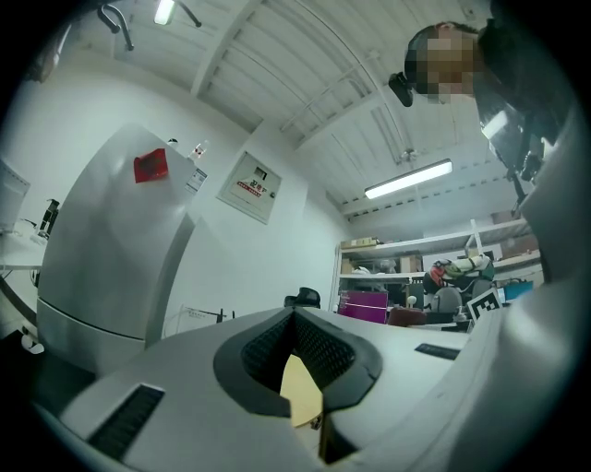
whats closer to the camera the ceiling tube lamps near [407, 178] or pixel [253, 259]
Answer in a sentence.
Of the ceiling tube lamps near [407, 178] and pixel [253, 259], nearest the camera position is pixel [253, 259].
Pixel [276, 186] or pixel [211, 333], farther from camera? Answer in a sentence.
Between pixel [211, 333] and pixel [276, 186], the one that lies farther from the camera is pixel [276, 186].
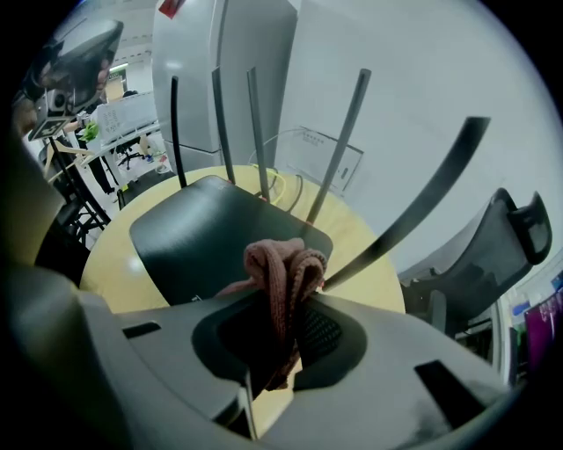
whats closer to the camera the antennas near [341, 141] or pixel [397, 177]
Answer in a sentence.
Of the antennas near [341, 141] and pixel [397, 177], nearest the camera position is the antennas near [341, 141].
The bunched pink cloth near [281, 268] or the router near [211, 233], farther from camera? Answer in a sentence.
Between the router near [211, 233] and the bunched pink cloth near [281, 268], the one that lies farther from the camera is the router.
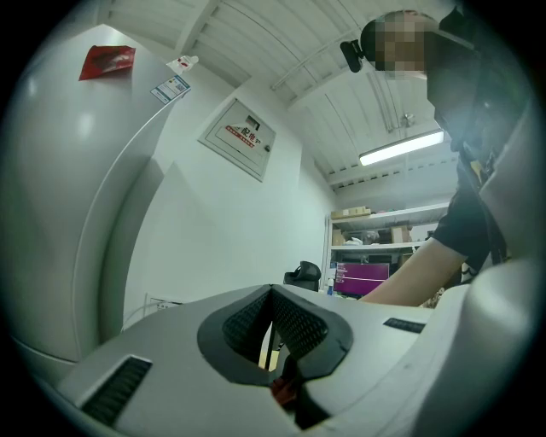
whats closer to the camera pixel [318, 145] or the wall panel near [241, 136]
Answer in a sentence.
Of pixel [318, 145] and the wall panel near [241, 136], nearest the camera position is the wall panel near [241, 136].
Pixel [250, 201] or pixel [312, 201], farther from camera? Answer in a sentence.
Between pixel [312, 201] and pixel [250, 201], the one that lies farther from the camera is pixel [312, 201].
